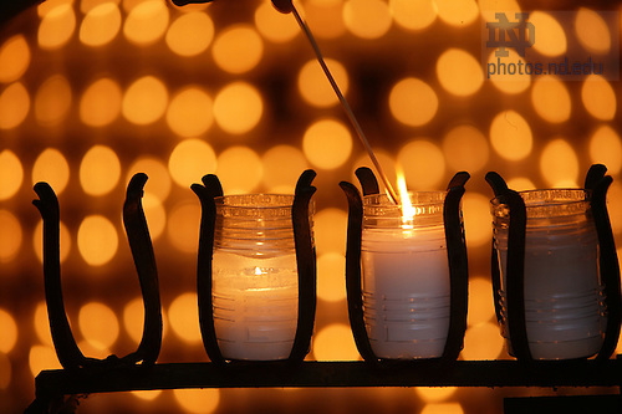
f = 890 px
the wrought iron candle holder at pixel x=142, y=267 - width: 68 millimetres
the candle jar at pixel x=255, y=274 - width: 68 millimetres
the glass candle jar at pixel x=555, y=274 - width: 57 millimetres
the white candle wax at pixel x=406, y=291 - width: 50 millimetres
max-extent winner the glass candle jar at pixel x=555, y=274 vs the white candle wax at pixel x=406, y=291: the glass candle jar
max dimension of the candle jar at pixel x=255, y=274: 98 millimetres
est. length of the wrought iron candle holder at pixel x=142, y=267: 119 millimetres
